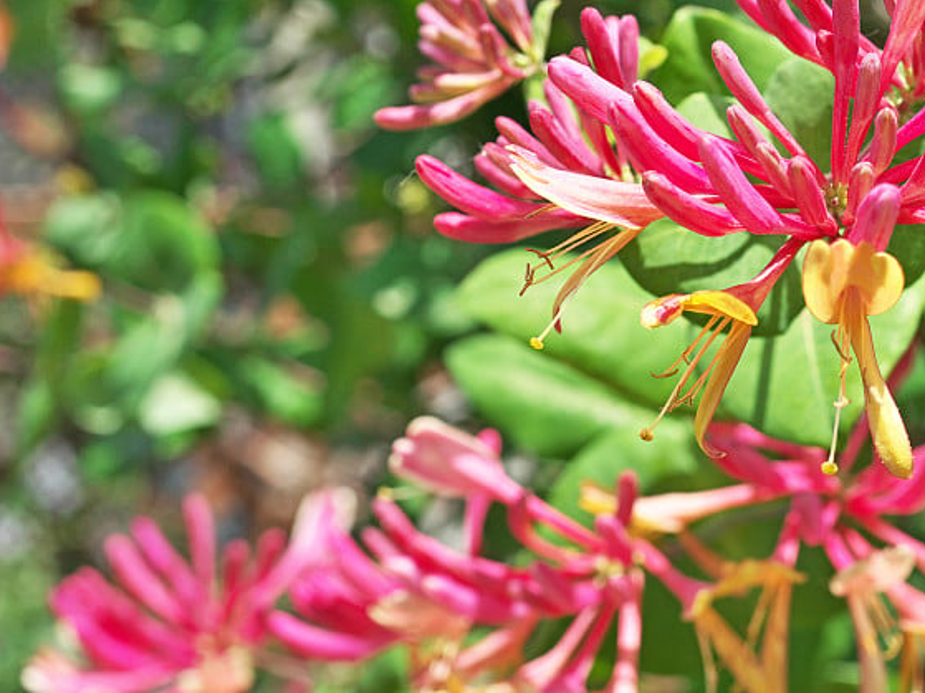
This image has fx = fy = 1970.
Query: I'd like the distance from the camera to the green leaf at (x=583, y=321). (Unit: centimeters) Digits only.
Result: 26.5
